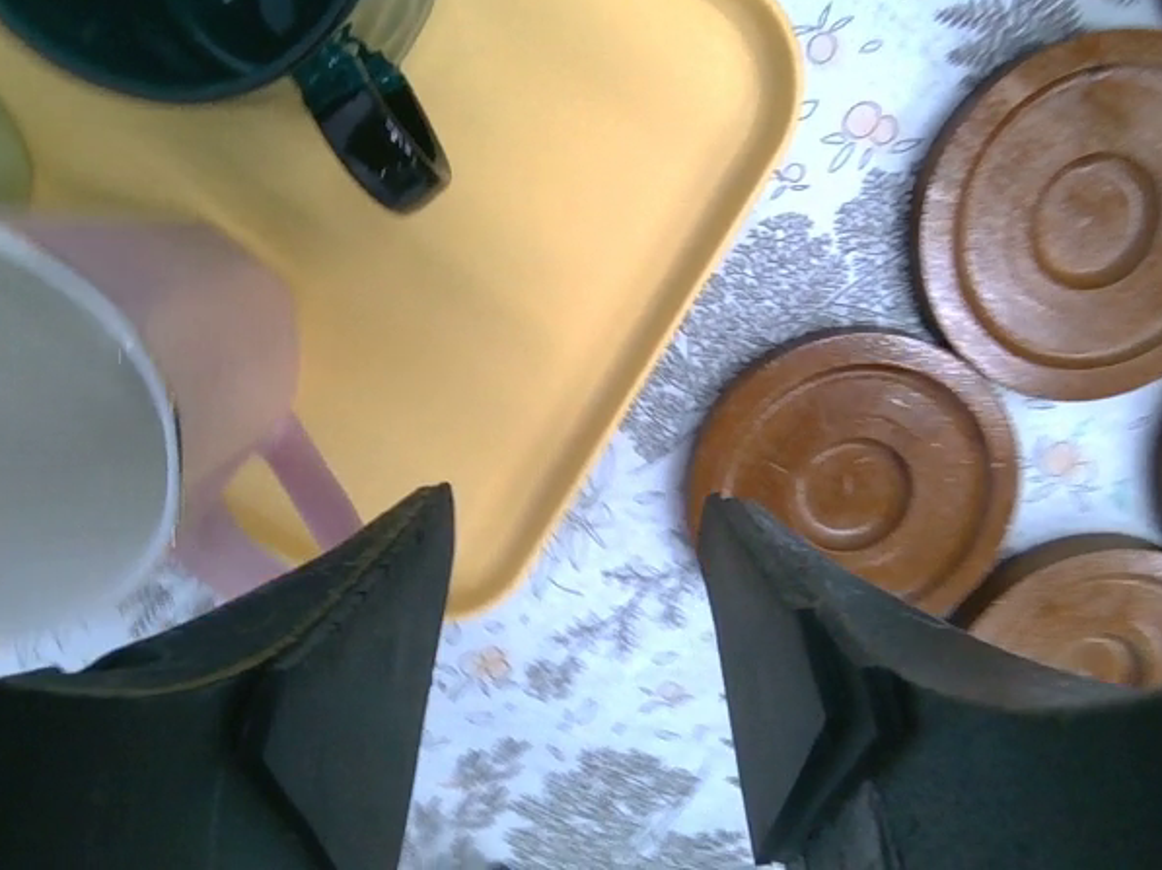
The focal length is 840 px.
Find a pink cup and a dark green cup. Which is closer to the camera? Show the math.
Pink cup: pixel (32, 368), depth ≈ 15.9 cm
Dark green cup: pixel (244, 14), depth ≈ 22.4 cm
Depths: 15.9 < 22.4
Closer: pink cup
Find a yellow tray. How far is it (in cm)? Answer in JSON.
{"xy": [606, 53], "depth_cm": 23.8}
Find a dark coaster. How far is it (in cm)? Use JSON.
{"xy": [857, 436], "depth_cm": 27.0}
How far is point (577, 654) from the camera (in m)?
0.30
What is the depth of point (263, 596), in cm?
9.3
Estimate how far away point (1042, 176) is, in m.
0.25
